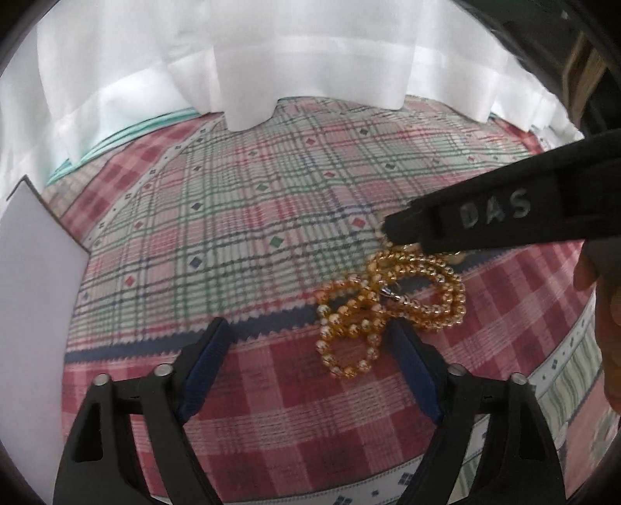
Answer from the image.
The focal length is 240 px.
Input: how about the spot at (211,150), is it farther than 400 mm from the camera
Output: No.
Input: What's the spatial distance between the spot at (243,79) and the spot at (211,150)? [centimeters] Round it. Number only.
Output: 8
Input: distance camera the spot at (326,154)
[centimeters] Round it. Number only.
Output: 19
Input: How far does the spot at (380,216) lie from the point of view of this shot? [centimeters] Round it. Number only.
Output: 15
